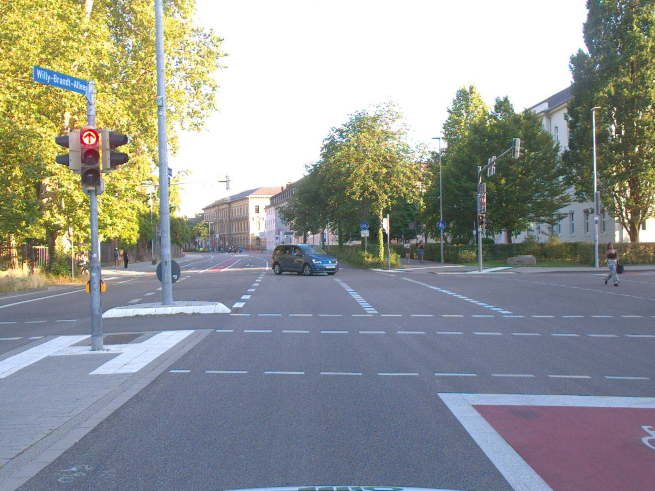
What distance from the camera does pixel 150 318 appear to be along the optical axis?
48.6ft

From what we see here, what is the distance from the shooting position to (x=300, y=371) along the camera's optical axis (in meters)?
8.12

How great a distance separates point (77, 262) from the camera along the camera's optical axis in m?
39.6

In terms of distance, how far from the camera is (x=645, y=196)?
132 ft

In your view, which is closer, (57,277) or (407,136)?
(57,277)

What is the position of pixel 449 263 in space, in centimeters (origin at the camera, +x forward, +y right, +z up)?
(4474, 823, -118)

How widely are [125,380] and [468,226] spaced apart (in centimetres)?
4324

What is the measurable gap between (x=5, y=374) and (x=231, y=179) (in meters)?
33.9

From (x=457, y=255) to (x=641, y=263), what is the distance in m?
11.5

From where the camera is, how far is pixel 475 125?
47704mm

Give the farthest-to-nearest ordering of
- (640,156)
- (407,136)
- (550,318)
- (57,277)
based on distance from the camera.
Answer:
(407,136)
(640,156)
(57,277)
(550,318)

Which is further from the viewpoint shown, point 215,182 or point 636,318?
point 215,182

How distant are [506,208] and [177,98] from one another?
73.5ft

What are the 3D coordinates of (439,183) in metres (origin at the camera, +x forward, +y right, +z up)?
(53.42, 8.99, 4.80)

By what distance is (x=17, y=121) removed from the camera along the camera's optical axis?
85.7 ft

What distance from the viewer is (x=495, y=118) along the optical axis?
48350mm

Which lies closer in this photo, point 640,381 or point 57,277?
point 640,381

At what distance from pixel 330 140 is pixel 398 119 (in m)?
8.37

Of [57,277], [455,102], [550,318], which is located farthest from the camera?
[455,102]

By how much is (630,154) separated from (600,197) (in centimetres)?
299

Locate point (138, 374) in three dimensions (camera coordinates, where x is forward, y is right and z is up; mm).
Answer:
(7875, -2256, -1468)

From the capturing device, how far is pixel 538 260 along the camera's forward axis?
4319 centimetres

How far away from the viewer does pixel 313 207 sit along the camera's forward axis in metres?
71.5
